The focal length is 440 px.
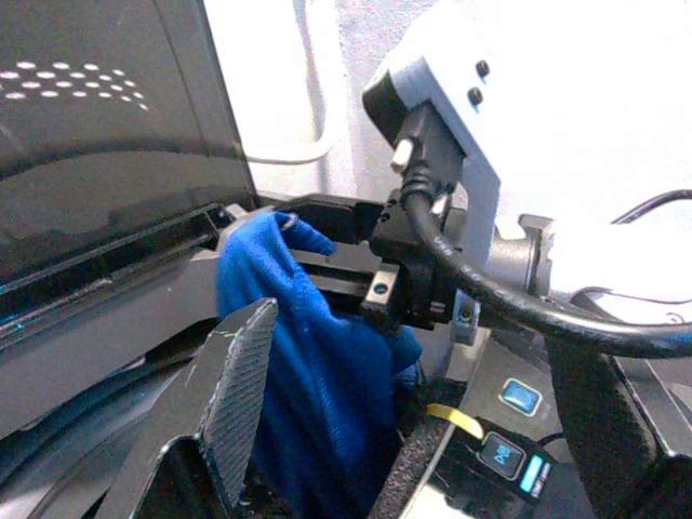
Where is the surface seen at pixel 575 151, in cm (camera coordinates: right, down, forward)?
(29.6, -13.8, 57.1)

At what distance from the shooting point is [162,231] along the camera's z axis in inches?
15.17

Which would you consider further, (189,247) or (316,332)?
(189,247)

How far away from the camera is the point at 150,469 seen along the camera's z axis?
6.2 cm

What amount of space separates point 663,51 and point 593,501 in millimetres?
568

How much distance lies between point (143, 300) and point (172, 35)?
0.226 m

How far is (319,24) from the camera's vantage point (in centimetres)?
68.1

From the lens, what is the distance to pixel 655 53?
18.97 inches

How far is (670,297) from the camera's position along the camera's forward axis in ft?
0.545

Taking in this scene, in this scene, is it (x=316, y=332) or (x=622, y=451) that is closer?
(x=622, y=451)

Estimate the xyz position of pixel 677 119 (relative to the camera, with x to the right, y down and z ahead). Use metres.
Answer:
(0.372, -0.156, 0.494)

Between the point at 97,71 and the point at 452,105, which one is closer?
the point at 452,105

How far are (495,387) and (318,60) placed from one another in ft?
1.977

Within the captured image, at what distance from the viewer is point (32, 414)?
32.6 cm

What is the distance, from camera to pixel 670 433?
6.4 centimetres

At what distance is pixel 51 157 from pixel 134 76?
0.093 m

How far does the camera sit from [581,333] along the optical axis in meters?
0.077

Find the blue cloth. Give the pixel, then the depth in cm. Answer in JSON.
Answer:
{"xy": [315, 369], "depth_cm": 20.5}
